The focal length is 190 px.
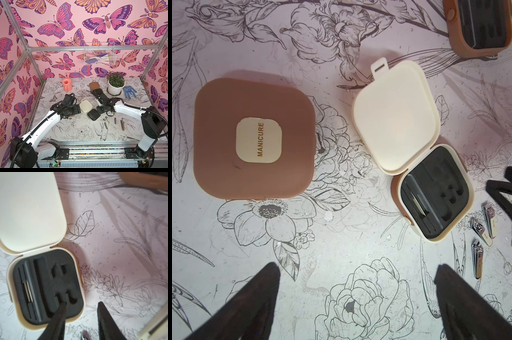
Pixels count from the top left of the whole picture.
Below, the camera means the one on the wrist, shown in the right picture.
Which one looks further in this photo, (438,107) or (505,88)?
(505,88)

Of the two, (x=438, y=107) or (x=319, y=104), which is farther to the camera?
(x=438, y=107)

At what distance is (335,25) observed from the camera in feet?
0.761

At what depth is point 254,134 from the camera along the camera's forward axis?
196 mm

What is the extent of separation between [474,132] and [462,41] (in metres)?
0.123

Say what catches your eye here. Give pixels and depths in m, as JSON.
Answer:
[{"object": "closed brown case", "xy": [254, 144], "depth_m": 0.196}]

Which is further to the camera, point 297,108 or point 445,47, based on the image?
point 445,47

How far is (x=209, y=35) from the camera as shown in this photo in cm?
20.9

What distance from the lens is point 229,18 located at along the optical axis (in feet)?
0.694

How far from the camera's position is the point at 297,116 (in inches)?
7.98

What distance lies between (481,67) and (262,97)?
323mm

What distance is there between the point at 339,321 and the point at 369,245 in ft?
0.314

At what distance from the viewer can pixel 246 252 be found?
0.729 ft

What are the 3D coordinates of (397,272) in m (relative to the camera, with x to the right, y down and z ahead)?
(0.078, 0.133, 0.261)

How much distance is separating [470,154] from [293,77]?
0.273 metres

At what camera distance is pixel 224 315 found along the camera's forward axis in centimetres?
6.8

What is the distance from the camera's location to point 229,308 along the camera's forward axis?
0.234 ft

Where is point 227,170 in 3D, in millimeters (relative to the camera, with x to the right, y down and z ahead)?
(-107, 0, 192)
